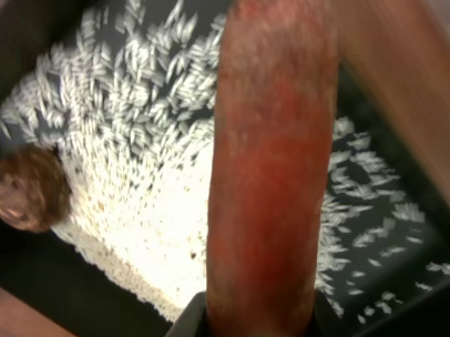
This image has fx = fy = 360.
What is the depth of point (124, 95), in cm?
17.3
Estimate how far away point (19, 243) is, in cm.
19.3
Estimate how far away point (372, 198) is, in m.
0.202
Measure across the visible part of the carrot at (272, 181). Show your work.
True size ≈ 2.3 cm
Edges: (211, 177), (325, 185)
Size in the image = √((325 - 211)² + (185 - 177)²) = 114 px
